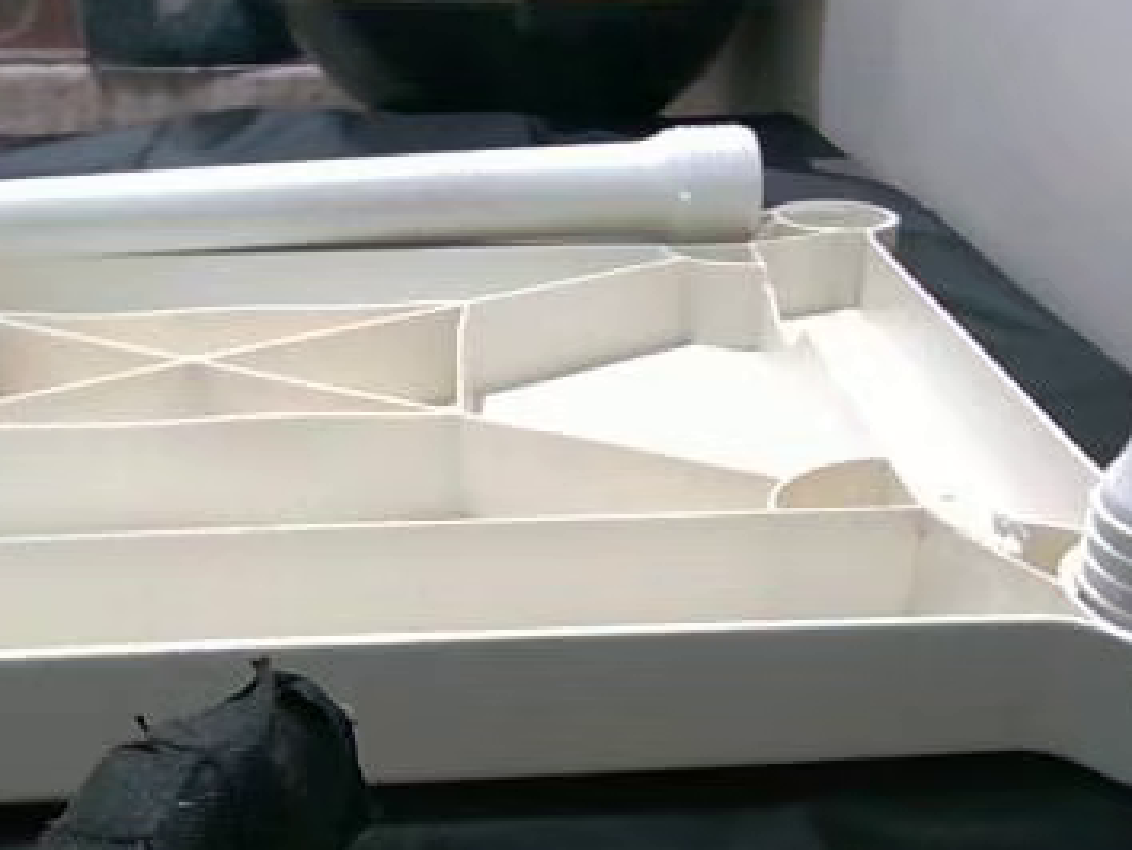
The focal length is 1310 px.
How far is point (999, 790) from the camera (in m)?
0.266
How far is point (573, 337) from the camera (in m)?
0.447
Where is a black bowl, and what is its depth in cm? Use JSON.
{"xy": [385, 55], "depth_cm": 88.8}
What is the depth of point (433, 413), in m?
0.323
